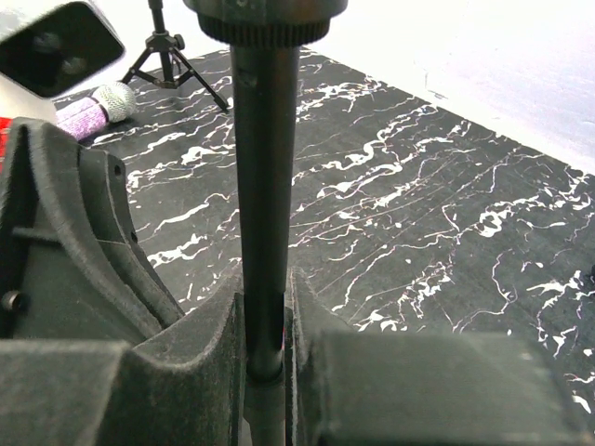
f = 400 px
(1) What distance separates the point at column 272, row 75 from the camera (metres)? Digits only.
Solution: 0.068
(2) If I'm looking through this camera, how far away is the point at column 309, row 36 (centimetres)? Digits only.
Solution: 6.4
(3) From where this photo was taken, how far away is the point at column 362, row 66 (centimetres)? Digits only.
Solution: 69.4
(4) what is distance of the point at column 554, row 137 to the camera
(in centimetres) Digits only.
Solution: 52.6
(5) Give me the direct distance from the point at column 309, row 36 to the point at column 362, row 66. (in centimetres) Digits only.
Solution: 68.2
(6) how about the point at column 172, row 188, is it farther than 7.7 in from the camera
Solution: yes
